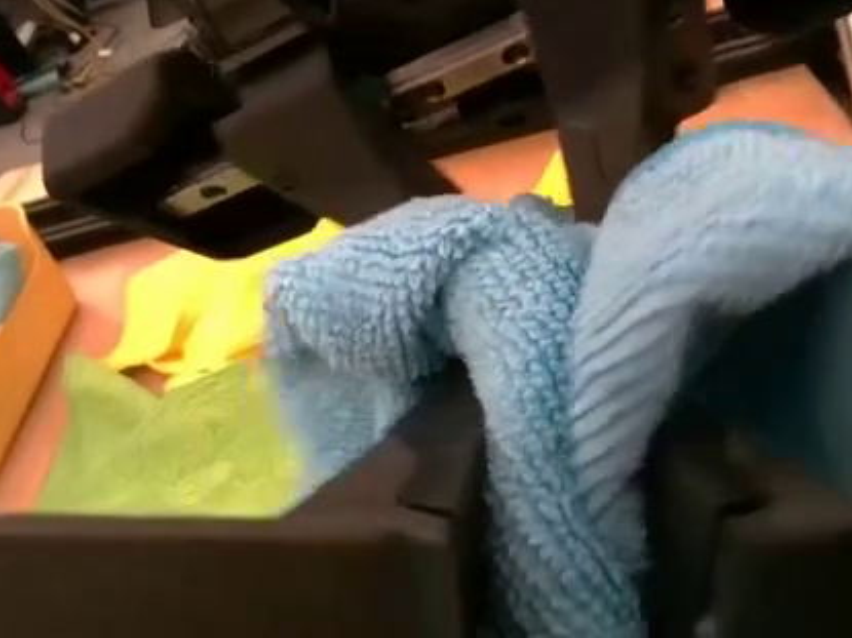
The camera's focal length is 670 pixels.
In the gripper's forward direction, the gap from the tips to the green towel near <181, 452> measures 19cm.
